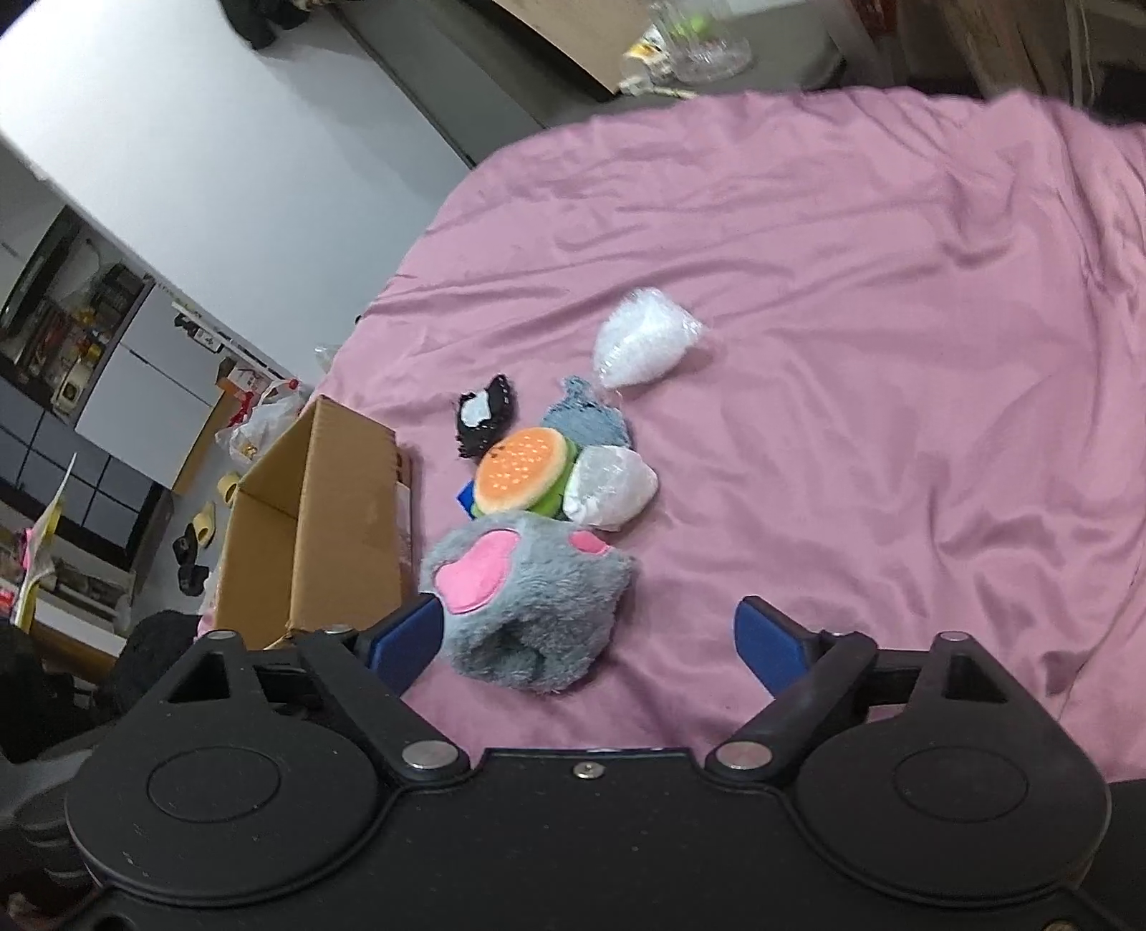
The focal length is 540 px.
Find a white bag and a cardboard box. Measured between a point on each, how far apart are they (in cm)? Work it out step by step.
White bag: pixel (645, 344), depth ≈ 29.2 cm
Cardboard box: pixel (323, 516), depth ≈ 30.5 cm
Offset in the image plane ≈ 22.1 cm
Depth offset = 30.5 - 29.2 = 1.3 cm
Straight-line distance = √(offset in the image plane² + depth offset²) = √(22.1² + 1.3²) = 22.1 cm
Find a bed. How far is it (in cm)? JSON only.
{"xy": [860, 359], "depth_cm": 25.1}
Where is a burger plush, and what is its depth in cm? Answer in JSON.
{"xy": [527, 470], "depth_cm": 27.2}
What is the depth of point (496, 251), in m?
0.510
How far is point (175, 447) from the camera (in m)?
2.019
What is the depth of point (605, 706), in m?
0.236
